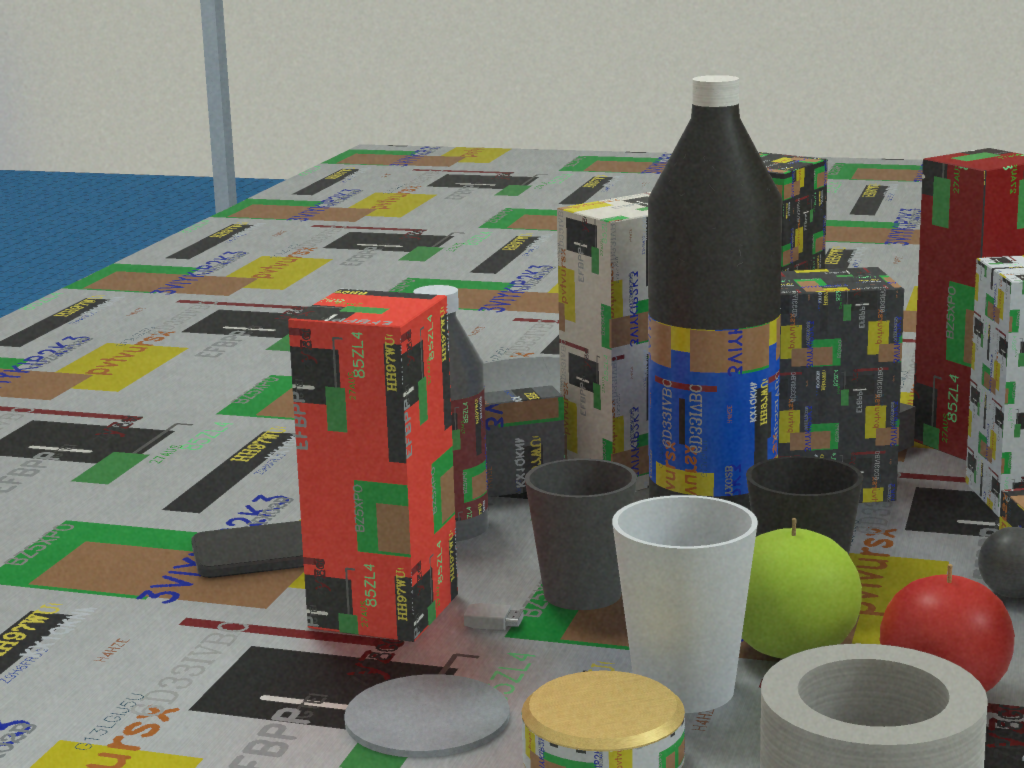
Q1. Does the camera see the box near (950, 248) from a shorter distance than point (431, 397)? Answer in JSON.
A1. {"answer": false}

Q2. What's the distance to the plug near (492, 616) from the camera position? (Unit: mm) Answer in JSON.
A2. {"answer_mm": 1144}

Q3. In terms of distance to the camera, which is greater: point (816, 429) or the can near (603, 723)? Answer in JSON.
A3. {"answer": "point (816, 429)"}

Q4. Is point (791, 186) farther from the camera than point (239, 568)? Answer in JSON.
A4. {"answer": true}

